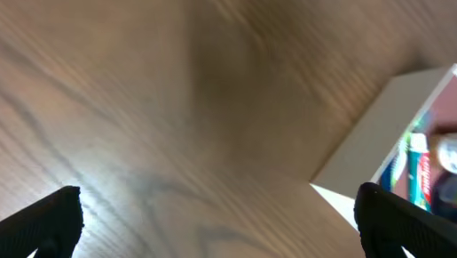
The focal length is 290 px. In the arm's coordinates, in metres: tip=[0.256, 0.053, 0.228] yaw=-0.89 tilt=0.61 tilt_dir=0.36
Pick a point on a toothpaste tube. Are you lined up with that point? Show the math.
Toothpaste tube: at (419, 159)
Spot straight below the gripper: (166, 151)
Offset right in the picture ≈ 0.323 m
Offset up in the picture ≈ -0.012 m
Picture right, in the arm's axes = (cos(yaw), sin(yaw)) = (cos(-0.89), sin(-0.89)) = (0.629, -0.777)
Picture up, in the arm's axes = (-sin(yaw), cos(yaw)) = (0.777, 0.629)
Move = offset right × picture right + offset up × picture up = 0.323 × (0.629, -0.777) + (-0.012) × (0.777, 0.629) = (0.194, -0.259) m
Target = tip + move = (0.256, 0.053) + (0.194, -0.259) = (0.450, -0.206) m
Distance to move = √(0.194² + (-0.259)²) = 0.324 m
Lined up (within 0.02 m)? 0.324 ≥ 0.02, so no
